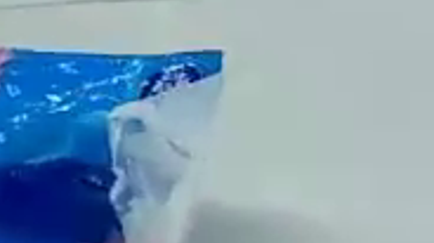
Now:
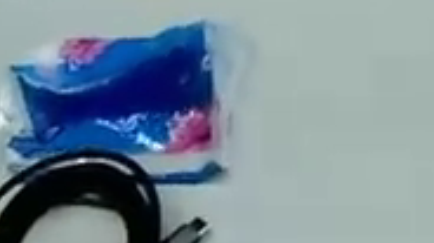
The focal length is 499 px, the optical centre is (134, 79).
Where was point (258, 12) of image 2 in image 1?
[313, 147]
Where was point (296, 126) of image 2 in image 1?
out of view
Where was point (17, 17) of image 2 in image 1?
hidden
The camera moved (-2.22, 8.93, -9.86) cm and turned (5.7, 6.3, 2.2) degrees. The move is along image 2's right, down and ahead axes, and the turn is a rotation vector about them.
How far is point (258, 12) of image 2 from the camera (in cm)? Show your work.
Match in image 1: (313, 147)
Lens distortion: too large to triangulate
Estimated depth ~ 30.6 cm
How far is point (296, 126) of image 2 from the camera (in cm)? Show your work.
Match in image 1: out of view, so can't triangulate
Estimated depth ~ 22.8 cm
